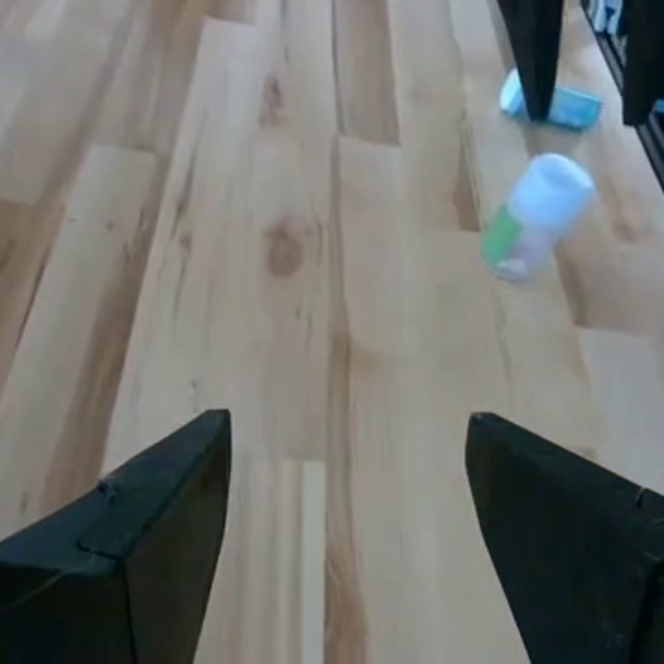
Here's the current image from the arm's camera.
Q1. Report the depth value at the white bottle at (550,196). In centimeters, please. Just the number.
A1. 27.9

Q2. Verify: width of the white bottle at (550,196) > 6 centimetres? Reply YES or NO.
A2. NO

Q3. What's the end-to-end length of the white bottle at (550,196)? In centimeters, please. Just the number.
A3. 6.8

